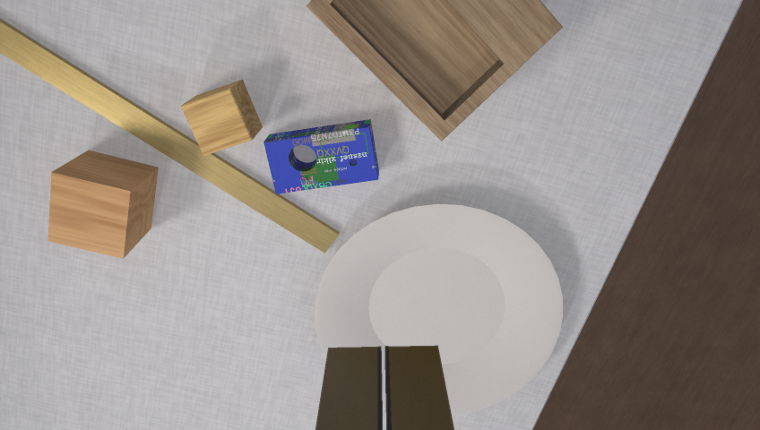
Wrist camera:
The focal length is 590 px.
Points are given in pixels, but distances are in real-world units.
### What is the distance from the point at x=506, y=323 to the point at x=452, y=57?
approximately 20.3 centimetres

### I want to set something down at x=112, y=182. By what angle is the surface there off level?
approximately 89 degrees

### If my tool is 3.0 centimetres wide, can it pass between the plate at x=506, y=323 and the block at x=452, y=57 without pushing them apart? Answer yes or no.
yes

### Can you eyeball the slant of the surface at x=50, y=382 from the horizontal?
approximately 0 degrees

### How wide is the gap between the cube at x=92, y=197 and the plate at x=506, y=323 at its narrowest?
approximately 12.2 centimetres

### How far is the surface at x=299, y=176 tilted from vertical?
approximately 90 degrees

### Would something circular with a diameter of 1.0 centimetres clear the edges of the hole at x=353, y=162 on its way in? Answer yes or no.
no

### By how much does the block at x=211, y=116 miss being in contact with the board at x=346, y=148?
approximately 0.6 centimetres

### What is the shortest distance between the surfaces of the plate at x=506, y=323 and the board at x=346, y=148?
approximately 2.5 centimetres

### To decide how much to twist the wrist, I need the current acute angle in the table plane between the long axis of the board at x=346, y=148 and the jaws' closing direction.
approximately 8 degrees

